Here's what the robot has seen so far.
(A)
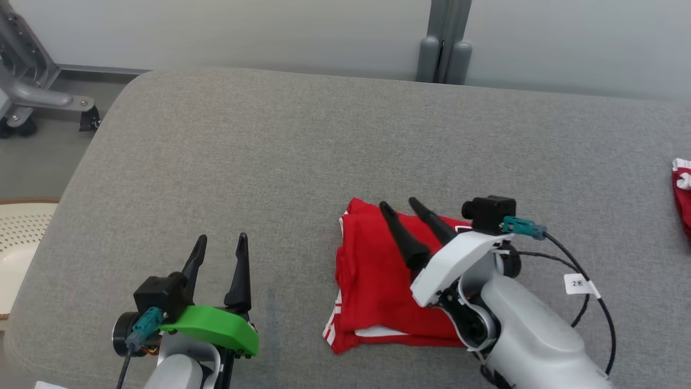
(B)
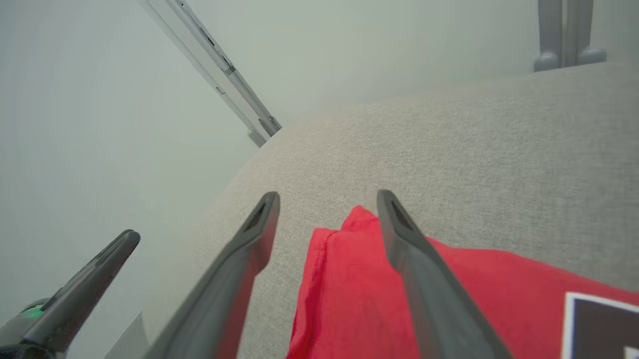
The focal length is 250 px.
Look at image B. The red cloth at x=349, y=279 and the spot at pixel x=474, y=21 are 23 inches apart.
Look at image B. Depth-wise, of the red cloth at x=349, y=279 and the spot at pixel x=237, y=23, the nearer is the red cloth at x=349, y=279.
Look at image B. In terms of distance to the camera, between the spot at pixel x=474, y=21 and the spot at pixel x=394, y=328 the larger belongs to the spot at pixel x=474, y=21.
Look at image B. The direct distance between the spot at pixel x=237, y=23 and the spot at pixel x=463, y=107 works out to 33 inches.
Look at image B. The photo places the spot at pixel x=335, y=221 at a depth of 10 inches.
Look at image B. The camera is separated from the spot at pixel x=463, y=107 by 11 inches.
